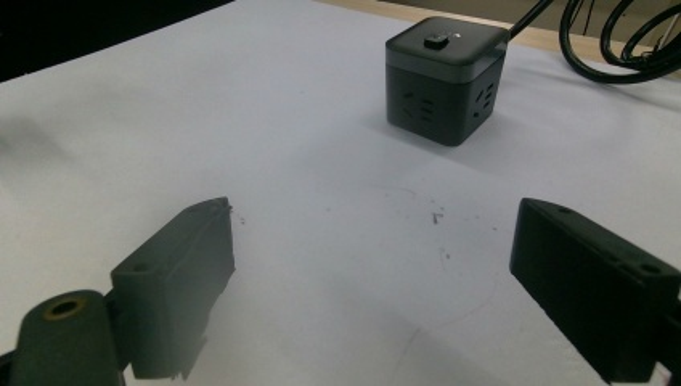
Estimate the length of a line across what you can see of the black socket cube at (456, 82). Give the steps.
Physical size ~ 7.3 cm
Edge pixels: (386, 67), (495, 91)
Apparent size = sqrt((495 - 386)**2 + (91 - 67)**2) = 112 px
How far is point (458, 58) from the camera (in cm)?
19.0
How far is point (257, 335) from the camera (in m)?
0.150
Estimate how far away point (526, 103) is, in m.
0.252
